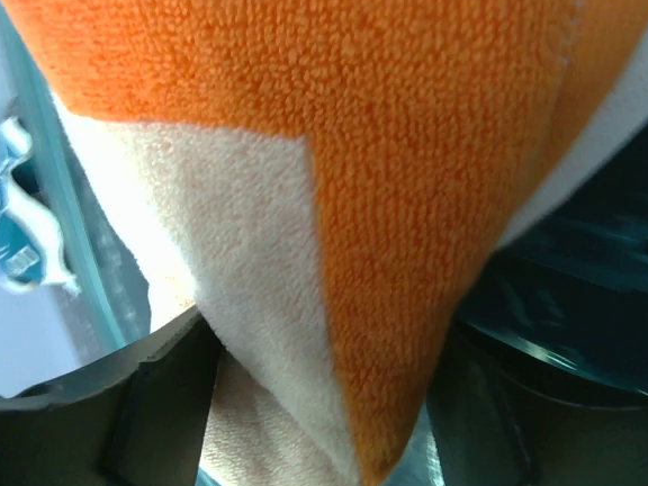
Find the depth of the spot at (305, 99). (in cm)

8.3 cm

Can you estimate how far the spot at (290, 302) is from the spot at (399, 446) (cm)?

5.2 cm

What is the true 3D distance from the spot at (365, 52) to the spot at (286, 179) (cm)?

2.8 cm

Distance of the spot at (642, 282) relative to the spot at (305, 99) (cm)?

9.0 cm

